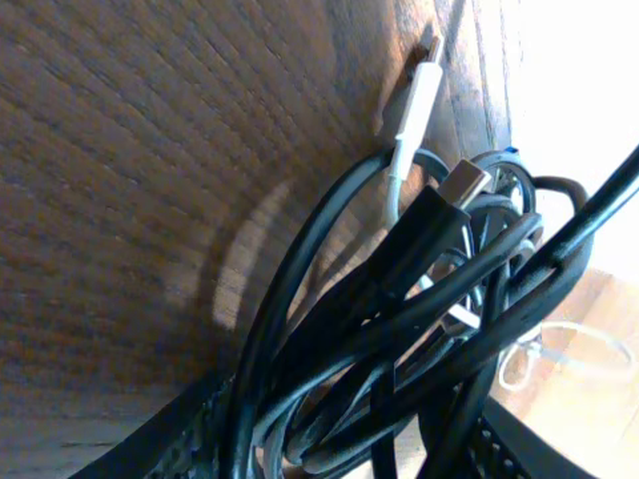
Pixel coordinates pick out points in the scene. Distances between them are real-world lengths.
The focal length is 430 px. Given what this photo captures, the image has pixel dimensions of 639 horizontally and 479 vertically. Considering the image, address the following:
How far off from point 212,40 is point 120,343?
0.172ft

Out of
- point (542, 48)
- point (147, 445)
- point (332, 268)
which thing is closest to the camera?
point (147, 445)

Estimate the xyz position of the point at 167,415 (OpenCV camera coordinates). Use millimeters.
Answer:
(-25, 29, 72)

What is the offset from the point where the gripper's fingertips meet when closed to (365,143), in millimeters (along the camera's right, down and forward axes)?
(9, -56, 6)

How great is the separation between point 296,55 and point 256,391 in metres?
0.063

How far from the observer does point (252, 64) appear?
7.0 centimetres

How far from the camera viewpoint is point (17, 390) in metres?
0.066

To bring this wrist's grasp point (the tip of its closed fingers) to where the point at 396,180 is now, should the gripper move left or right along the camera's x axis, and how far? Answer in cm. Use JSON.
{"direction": "right", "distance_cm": 1.8}

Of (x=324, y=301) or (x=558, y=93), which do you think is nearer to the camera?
(x=324, y=301)

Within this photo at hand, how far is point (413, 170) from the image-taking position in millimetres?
122

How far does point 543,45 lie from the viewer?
15.0cm

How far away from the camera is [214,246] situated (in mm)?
82

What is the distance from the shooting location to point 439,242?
3.42 inches

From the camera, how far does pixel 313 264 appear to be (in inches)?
4.19

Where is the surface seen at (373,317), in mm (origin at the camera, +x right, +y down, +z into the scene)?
(11, 16, 89)

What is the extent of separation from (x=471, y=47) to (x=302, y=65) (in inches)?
2.47

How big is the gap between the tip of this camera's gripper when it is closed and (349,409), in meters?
0.006

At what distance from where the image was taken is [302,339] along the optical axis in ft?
0.297

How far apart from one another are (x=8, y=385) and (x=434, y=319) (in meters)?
0.072

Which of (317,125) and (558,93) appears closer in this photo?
(317,125)

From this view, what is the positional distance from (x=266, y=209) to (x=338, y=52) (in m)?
0.033

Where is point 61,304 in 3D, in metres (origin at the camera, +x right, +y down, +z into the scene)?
(-0.038, 0.010, 0.065)

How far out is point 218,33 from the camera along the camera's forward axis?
6.4cm

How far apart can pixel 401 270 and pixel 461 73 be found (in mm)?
65

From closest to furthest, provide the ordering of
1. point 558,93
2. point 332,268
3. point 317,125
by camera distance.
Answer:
1. point 317,125
2. point 332,268
3. point 558,93

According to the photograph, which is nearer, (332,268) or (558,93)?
(332,268)

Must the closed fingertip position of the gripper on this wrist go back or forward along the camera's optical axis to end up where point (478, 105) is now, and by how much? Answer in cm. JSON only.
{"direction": "forward", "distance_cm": 3.9}
